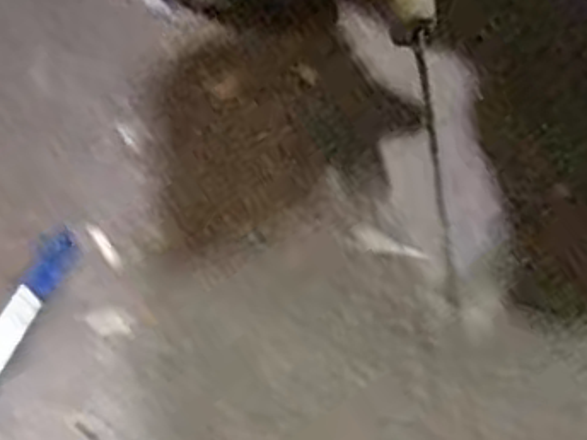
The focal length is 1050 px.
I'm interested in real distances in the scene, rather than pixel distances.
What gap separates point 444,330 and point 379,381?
4.3 centimetres

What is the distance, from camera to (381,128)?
22.52 inches

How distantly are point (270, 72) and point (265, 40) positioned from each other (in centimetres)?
2.2

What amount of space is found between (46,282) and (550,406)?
0.234m

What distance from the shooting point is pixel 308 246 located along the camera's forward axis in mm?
520

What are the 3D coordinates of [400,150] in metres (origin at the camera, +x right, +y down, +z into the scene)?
(0.056, -0.036, 0.561)

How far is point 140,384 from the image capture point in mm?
454

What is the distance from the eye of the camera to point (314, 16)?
61.7 centimetres

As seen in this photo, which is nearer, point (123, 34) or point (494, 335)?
point (494, 335)

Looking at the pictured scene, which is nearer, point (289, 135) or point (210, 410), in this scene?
point (210, 410)

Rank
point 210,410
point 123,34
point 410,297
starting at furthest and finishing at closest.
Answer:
1. point 123,34
2. point 410,297
3. point 210,410

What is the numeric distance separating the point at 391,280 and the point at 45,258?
0.166 meters

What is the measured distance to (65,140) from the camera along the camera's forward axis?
22.25 inches

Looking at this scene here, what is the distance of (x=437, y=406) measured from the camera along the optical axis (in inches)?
18.26

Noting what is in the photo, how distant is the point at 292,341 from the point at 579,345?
13.1cm

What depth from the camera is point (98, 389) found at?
0.451 m

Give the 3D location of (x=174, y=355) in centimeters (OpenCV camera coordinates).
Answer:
(-5.3, 6.0, 46.6)

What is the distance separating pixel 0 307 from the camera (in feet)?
1.542

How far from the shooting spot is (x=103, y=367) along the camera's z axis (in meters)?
0.459

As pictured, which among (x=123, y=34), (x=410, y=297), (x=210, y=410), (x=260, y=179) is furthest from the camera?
(x=123, y=34)

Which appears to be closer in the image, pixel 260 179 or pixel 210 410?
pixel 210 410

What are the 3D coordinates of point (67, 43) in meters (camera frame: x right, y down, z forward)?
(-0.132, -0.103, 0.609)

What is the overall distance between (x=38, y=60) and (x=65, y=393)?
232 millimetres
